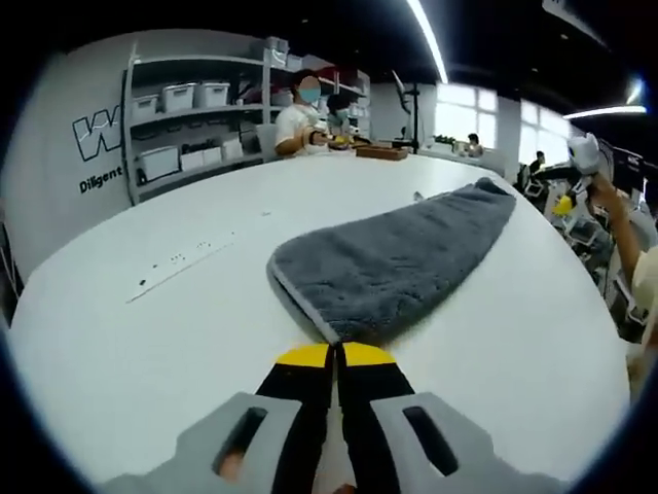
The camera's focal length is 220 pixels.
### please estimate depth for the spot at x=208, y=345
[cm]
13.4

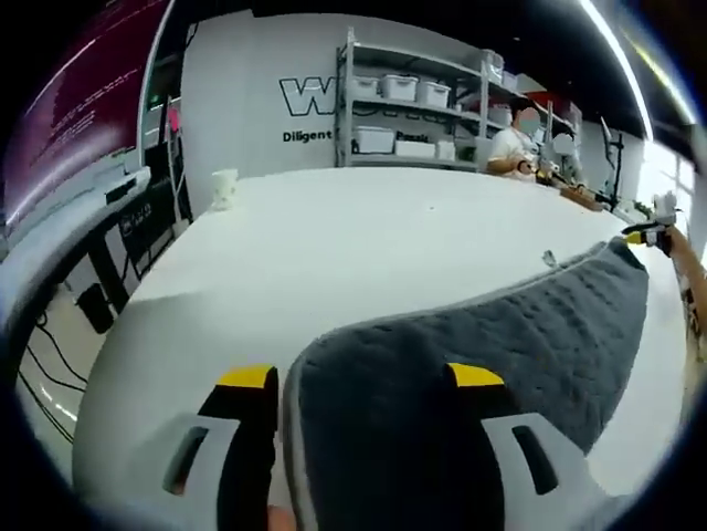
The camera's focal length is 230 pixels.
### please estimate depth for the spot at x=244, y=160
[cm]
206.7

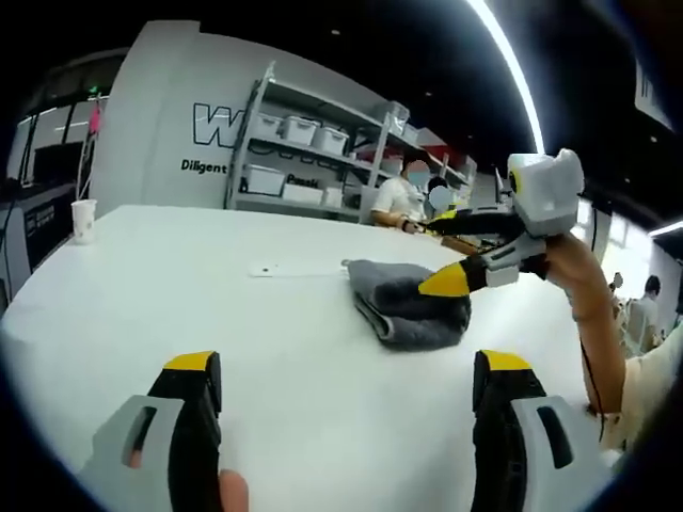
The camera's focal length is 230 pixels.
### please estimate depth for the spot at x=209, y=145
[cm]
187.9

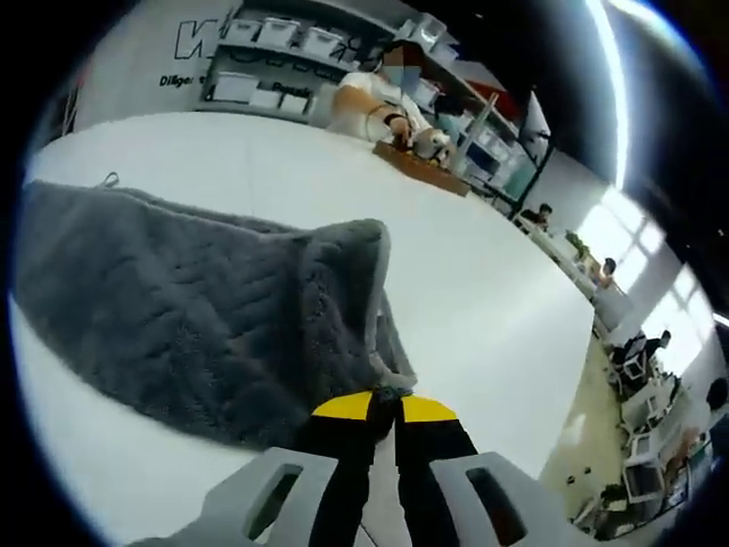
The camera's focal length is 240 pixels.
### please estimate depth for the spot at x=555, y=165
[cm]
373.6

